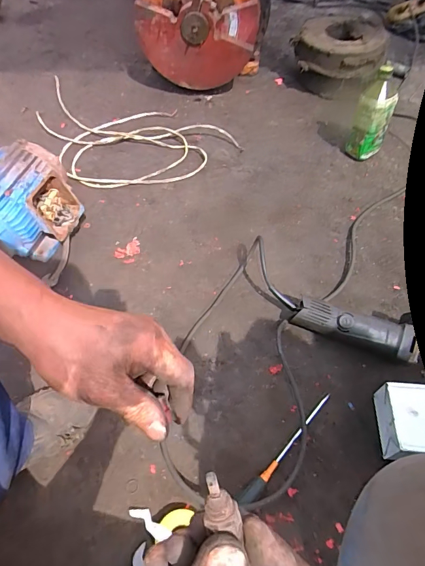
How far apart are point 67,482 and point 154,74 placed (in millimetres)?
1171

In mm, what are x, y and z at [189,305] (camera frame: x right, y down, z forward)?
(-45, 45, 738)

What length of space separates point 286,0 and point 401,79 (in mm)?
796

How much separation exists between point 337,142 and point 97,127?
2.265 ft

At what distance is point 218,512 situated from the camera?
0.153m

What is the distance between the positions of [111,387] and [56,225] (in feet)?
1.973

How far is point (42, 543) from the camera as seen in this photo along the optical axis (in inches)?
20.50

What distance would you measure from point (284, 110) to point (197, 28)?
1.120 ft

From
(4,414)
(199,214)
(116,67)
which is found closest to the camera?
(4,414)

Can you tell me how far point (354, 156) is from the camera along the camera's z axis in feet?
3.309

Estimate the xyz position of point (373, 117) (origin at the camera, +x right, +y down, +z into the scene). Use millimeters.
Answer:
(396, -406, 904)

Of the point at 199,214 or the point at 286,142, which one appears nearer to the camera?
the point at 199,214

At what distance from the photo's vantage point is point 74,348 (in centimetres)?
23.7

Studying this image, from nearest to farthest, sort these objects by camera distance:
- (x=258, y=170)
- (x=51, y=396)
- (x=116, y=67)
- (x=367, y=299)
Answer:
(x=51, y=396)
(x=367, y=299)
(x=258, y=170)
(x=116, y=67)

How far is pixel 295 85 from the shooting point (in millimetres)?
1251

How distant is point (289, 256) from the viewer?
2.658 ft

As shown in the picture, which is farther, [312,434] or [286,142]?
[286,142]

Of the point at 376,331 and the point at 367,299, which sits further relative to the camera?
the point at 367,299

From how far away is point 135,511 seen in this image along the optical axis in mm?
542

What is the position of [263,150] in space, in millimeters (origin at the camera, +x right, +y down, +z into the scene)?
(144, -371, 1032)

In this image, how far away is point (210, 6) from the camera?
3.289ft

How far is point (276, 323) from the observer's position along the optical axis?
0.710 metres

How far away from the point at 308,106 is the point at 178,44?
0.443 meters
